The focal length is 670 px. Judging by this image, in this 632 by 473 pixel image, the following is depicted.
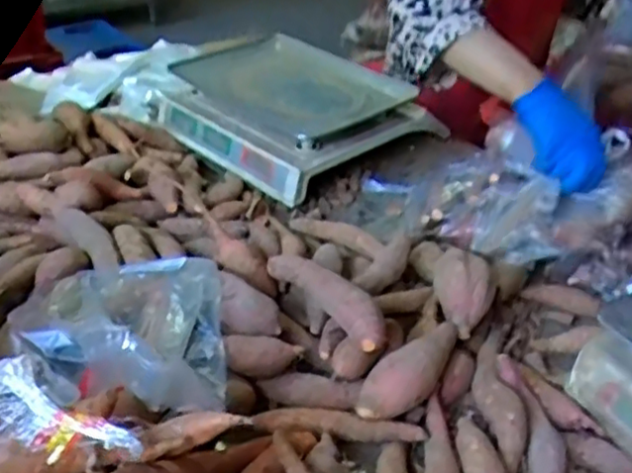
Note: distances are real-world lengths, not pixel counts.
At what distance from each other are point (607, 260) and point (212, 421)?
1.731ft

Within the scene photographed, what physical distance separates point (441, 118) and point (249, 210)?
14.79 inches

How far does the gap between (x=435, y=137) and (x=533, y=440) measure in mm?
624

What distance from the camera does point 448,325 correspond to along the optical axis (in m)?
0.662

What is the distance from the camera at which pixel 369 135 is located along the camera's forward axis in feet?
3.100

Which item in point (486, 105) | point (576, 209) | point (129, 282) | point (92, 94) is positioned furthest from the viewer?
point (92, 94)

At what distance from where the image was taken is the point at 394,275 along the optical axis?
2.318 feet

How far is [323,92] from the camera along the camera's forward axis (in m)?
1.015

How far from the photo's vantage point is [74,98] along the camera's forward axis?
113.9cm

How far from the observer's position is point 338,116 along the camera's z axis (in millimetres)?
980

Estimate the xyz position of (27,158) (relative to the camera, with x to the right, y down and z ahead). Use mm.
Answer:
(-364, -98, 851)

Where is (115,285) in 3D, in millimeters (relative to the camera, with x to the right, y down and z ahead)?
(-191, 47, 643)

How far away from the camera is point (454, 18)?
828 millimetres

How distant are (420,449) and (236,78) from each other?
0.689 metres

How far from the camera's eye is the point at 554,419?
59.6 cm

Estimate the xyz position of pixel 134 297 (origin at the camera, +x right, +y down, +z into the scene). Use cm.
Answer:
(-16.7, 5.6, 62.0)

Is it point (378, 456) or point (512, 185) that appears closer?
point (378, 456)

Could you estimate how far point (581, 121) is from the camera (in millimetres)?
783

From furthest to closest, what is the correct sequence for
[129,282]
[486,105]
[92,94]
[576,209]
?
[92,94] > [486,105] > [576,209] > [129,282]

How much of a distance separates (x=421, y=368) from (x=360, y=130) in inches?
17.45

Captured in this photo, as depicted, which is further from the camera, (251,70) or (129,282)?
(251,70)

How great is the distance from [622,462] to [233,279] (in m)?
0.377

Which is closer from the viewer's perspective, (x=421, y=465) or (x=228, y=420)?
(x=228, y=420)
